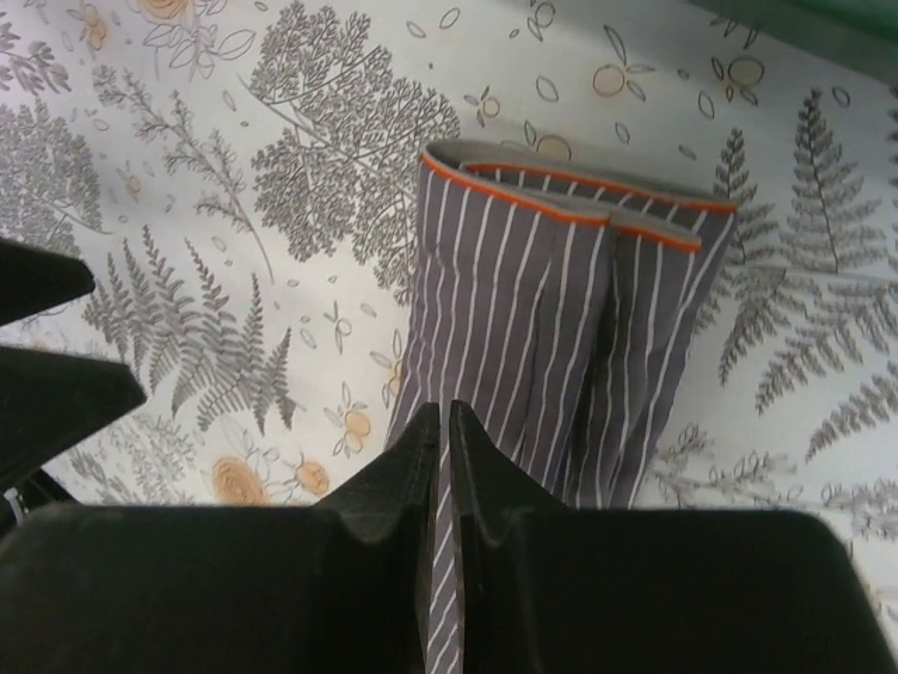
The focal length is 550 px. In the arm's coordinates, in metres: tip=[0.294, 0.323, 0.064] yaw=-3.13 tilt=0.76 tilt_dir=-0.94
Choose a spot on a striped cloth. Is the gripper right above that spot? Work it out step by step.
Striped cloth: at (563, 281)
Going straight down, the gripper lands at: (476, 391)
Gap right in the image ~ 0.027 m
Gap up in the image ~ 0.037 m
Image right, in the arm's axes = (cos(yaw), sin(yaw)) = (cos(-3.13), sin(-3.13)) = (-1.000, -0.012)
Image up, in the arm's axes = (-sin(yaw), cos(yaw)) = (0.012, -1.000)
Move = gap right * image right + gap up * image up = 0.027 * (-1.000, -0.012) + 0.037 * (0.012, -1.000) = (-0.027, -0.037) m
Target = tip + move = (0.294, 0.323) + (-0.027, -0.037) = (0.267, 0.286) m
Distance to move = sqrt((-0.027)**2 + (-0.037)**2) = 0.046 m
Lined up (within 0.02 m)? 0.046 >= 0.02, so no
